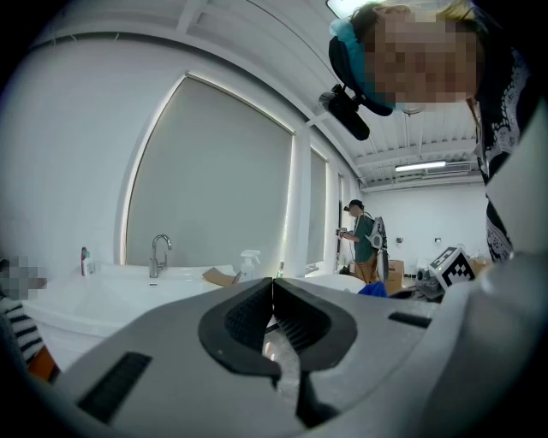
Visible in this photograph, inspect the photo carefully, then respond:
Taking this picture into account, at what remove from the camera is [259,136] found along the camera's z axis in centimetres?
134.3

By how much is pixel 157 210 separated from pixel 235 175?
2.320ft

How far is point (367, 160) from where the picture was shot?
2400 mm

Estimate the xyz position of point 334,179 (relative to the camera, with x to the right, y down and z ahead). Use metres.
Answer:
(1.235, -0.791, 2.366)

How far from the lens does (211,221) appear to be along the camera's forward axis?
101.1cm

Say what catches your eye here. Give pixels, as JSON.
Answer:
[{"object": "white sink cabinet", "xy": [103, 294]}]

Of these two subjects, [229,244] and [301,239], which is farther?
[301,239]

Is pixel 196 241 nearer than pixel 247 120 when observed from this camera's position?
Yes

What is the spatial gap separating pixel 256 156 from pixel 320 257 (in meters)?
1.97

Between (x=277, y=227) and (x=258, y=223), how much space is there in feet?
0.95

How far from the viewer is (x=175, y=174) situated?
2.679 ft

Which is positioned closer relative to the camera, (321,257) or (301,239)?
(301,239)

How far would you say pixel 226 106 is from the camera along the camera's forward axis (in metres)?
1.06

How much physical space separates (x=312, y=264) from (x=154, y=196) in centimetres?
246.5

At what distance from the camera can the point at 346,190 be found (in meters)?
2.90

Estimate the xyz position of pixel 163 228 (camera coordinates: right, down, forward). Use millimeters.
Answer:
(-785, 72, 767)

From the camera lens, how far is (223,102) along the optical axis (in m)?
1.03

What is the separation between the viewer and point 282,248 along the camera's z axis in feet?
5.17
